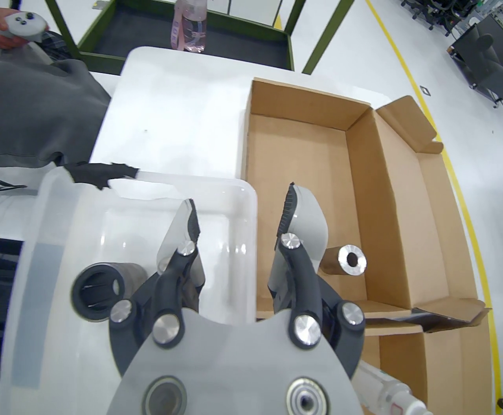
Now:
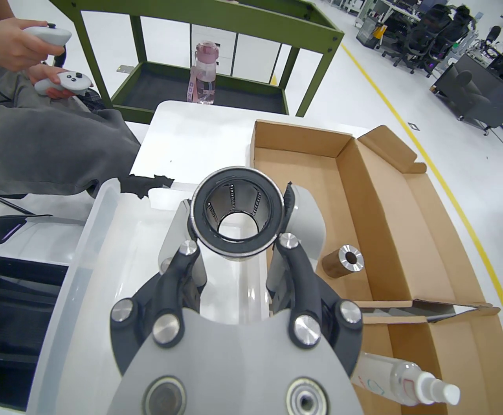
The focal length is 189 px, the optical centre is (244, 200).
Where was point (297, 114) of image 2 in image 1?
[304, 71]
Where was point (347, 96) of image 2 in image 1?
[360, 49]
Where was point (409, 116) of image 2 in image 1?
[422, 79]
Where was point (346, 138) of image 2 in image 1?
[362, 108]
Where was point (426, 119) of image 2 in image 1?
[439, 84]
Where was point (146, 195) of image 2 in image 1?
[106, 186]
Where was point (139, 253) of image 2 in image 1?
[112, 246]
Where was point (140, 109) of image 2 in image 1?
[113, 57]
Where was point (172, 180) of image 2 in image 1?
[136, 170]
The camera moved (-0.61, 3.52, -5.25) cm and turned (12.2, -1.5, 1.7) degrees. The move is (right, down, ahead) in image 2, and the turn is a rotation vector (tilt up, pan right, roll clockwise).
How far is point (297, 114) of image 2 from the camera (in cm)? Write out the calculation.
Match in image 1: (304, 71)
Lens distortion: too large to triangulate
Depth by eye ≈ 60.0 cm
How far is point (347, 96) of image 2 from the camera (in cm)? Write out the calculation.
Match in image 1: (360, 49)
Lens distortion: too large to triangulate
Depth by eye ≈ 190.3 cm
